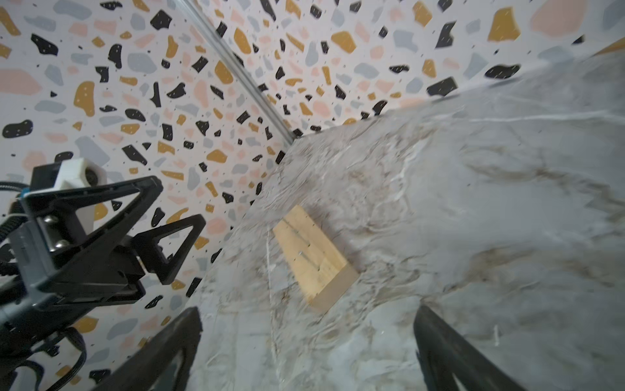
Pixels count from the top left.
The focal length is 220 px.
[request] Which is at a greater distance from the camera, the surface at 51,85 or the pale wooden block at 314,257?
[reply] surface at 51,85
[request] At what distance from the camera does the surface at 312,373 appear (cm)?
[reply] 28.7
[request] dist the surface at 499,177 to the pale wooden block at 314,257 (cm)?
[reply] 28.1
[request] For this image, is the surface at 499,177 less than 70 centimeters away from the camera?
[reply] Yes
